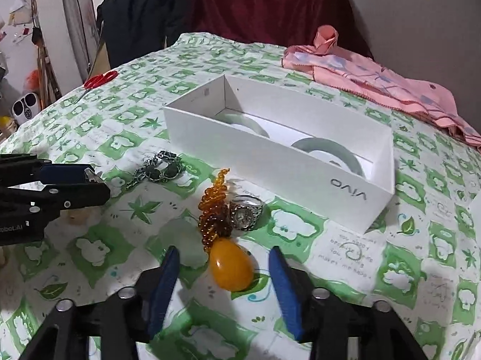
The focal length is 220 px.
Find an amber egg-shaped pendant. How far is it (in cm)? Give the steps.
Position in the image: (230, 262)
Opposite edges: (211, 271), (249, 256)
Size in the image = √((249 − 211)² + (271 − 256)²) = 41 px
Physical size ≈ 2.3 cm
Distance = focal length × physical size ÷ size in the image = 220 × 2.3 ÷ 41 = 12.3 cm
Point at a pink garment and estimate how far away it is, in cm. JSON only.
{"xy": [327, 60], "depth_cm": 35.5}
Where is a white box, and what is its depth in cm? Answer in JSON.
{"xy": [328, 190], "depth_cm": 12.9}
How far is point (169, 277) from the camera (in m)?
0.095
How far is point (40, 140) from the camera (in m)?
0.247
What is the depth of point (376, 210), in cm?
11.4
